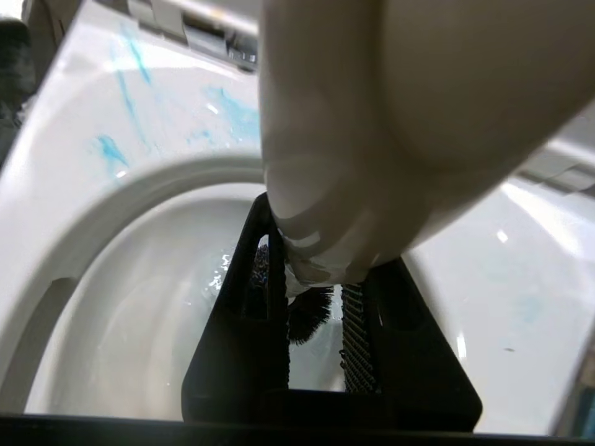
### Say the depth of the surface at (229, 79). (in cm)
26.9 centimetres.

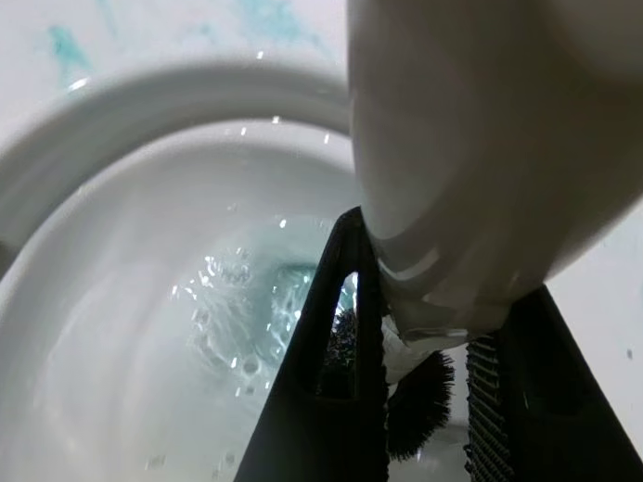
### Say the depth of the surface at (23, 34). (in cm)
28.1 centimetres.

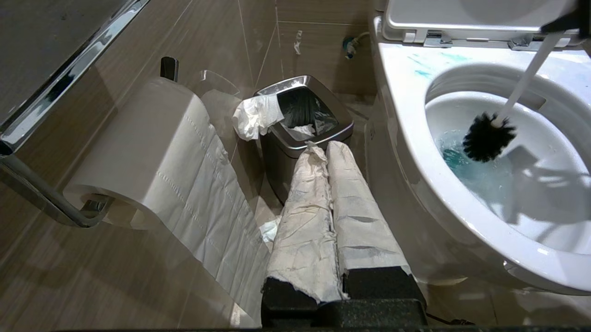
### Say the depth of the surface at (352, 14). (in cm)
94.7 centimetres.

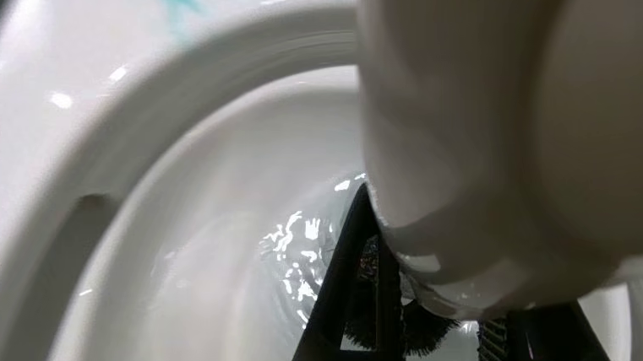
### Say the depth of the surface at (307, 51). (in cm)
26.9 centimetres.

